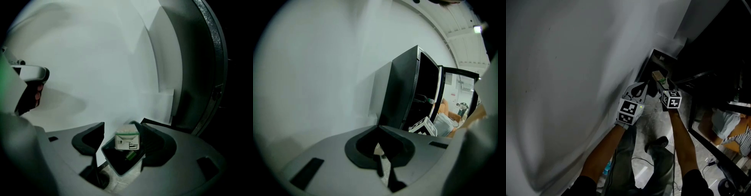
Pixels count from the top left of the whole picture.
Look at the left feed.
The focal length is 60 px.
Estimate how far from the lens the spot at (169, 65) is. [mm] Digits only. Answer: 297
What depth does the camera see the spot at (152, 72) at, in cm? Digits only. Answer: 34.1
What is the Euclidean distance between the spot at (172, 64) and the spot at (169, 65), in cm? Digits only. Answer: 2.5
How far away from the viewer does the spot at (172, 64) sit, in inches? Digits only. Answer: 11.0
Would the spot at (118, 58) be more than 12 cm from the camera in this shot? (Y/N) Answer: Y.
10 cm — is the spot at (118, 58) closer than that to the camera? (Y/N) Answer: N.
